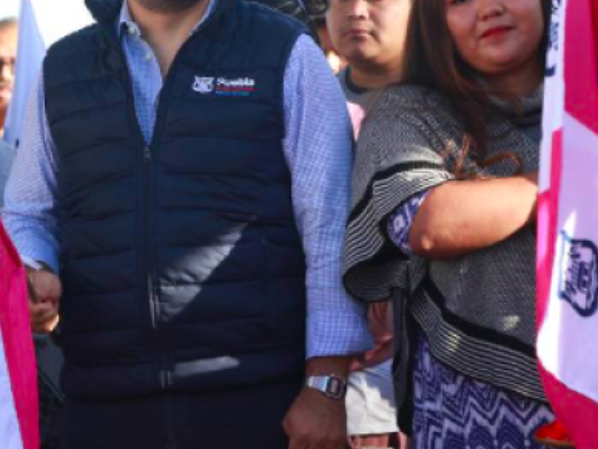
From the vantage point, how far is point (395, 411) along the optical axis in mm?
3697

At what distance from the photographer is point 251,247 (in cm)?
329

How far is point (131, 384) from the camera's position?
3269mm

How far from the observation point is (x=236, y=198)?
3287mm

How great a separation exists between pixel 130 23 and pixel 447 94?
0.73 m

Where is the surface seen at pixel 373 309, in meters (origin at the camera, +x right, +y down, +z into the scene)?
(0.18, 0.21, 4.05)

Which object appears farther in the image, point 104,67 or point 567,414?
point 104,67

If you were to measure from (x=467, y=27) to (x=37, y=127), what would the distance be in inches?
39.1

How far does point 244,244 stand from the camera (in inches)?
129

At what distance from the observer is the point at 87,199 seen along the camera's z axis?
3367mm

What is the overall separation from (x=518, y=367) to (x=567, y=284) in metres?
0.33

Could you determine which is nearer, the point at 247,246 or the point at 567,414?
the point at 567,414

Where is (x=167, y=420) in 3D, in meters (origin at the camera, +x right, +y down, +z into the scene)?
(-0.27, 0.40, 3.26)

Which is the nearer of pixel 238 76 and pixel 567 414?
pixel 567 414

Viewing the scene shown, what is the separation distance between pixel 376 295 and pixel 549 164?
62 cm

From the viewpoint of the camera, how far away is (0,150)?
3.90 m

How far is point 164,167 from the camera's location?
10.8 ft

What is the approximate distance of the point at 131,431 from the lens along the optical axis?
3.29 metres

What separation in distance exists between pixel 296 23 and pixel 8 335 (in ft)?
3.06

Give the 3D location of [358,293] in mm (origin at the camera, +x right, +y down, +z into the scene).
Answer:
(119, 140, 3282)

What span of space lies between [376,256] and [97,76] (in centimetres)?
73
